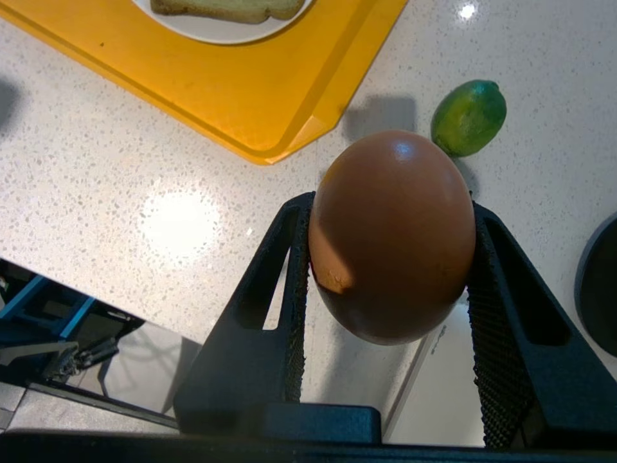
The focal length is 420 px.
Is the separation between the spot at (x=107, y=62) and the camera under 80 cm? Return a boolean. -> True
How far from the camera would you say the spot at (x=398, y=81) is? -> Approx. 42.4 cm.
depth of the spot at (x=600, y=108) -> Approx. 45.9 cm.
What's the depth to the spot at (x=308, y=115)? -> Approx. 40.4 cm.
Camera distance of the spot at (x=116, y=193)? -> Approx. 41.8 cm.
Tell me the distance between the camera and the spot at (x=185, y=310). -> Approx. 43.7 cm.
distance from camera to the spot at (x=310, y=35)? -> Approx. 41.7 cm.
